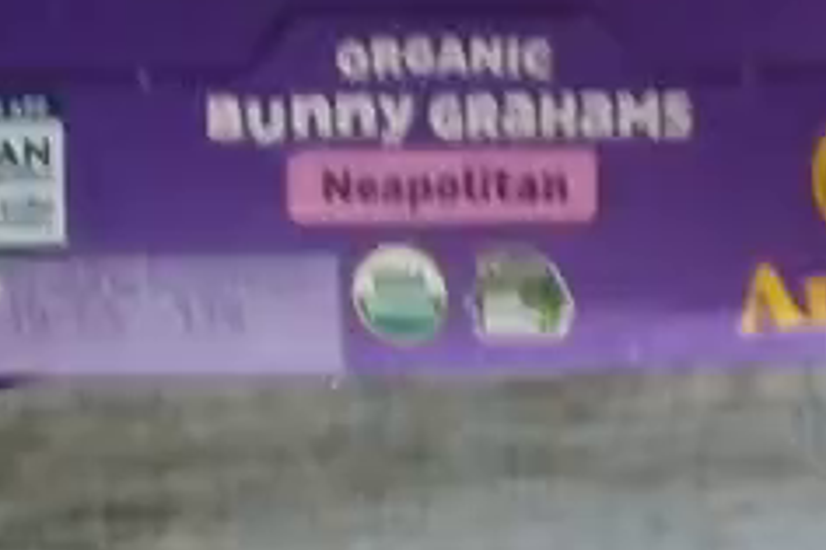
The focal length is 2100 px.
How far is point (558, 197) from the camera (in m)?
0.212
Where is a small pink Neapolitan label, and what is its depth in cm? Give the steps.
Position in the image: (446, 187)
Edges: (284, 189), (596, 184)
Size in pixels = √((596 - 284)² + (189 - 184)²) = 312 px
Real size ≈ 3.2 cm
Distance from the camera = focal length × real size / size in pixels = 2100 × 3.2 / 312 = 21.5 cm
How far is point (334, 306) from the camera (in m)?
0.214
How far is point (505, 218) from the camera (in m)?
0.212
